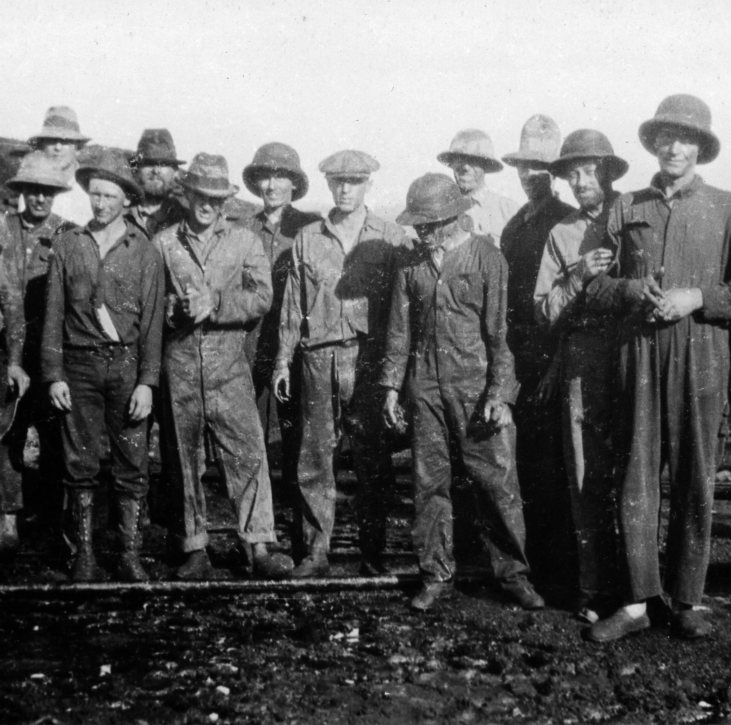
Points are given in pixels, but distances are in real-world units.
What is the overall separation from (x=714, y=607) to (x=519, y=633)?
3.81 ft

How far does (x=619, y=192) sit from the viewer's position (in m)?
5.25

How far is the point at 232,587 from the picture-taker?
5.03 meters

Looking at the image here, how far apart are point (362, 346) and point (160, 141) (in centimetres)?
227

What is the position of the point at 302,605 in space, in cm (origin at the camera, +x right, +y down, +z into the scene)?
(-36, 137, 501)

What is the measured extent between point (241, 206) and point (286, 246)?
65 centimetres

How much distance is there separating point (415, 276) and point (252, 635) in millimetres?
2187

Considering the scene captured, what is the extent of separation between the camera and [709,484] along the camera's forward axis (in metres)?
4.43

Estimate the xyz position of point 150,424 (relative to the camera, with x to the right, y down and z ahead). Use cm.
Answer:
(-136, 39, 564)

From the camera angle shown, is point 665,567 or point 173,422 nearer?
point 665,567

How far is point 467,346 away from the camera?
5051mm

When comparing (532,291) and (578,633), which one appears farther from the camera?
(532,291)

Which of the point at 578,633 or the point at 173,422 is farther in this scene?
the point at 173,422

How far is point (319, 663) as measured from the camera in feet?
14.0

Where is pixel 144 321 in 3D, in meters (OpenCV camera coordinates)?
(-1.33, -0.24, 5.34)

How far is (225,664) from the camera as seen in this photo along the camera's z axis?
4215 millimetres

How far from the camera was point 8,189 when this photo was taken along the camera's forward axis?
611cm

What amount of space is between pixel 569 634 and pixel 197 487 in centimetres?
239

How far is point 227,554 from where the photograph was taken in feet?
19.5

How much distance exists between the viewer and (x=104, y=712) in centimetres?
374

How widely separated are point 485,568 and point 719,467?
259 centimetres
